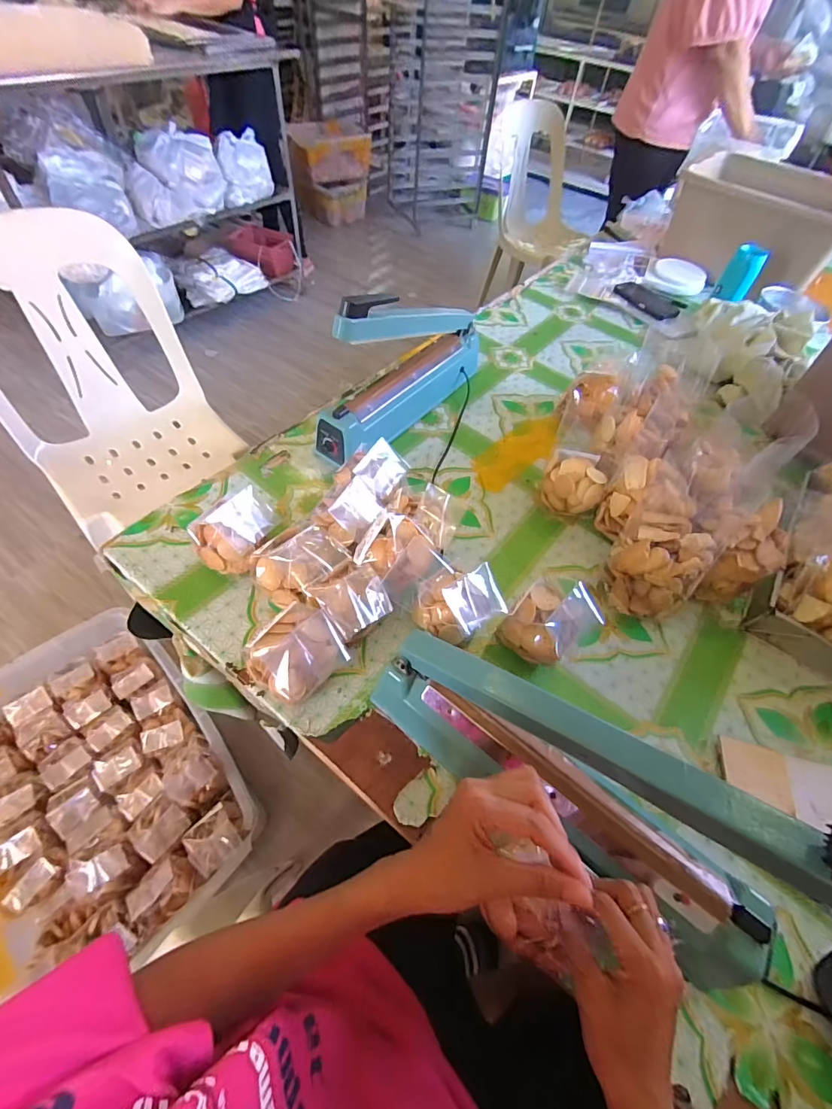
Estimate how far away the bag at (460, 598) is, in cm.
54.8
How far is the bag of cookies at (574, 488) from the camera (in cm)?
69.9
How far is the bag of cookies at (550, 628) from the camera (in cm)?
54.1
